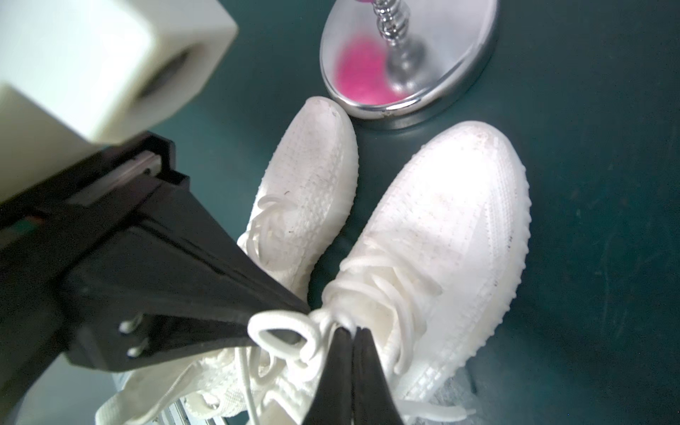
whats closer to the camera pixel [154, 191] or pixel [454, 288]
Answer:
pixel [154, 191]
Identify the one closer to the camera: pixel [202, 261] or pixel [433, 302].
Answer:
pixel [202, 261]
How far does the camera sit from pixel [474, 341] (cm)?
Answer:
12.1
Tell me the distance between the camera and pixel [423, 319]. In cm, please.
Answer:
11.6
I need the actual distance from pixel [454, 288] to pixel [301, 177], not the on-screen one. In cm, please.
Answer:
12.3
How much distance lies between pixel [154, 191] and pixel [423, 319], point to point (cm)?
Answer:
12.9
From where this photo was taken, how far away is pixel [301, 177] (cm)?
Answer:
18.3
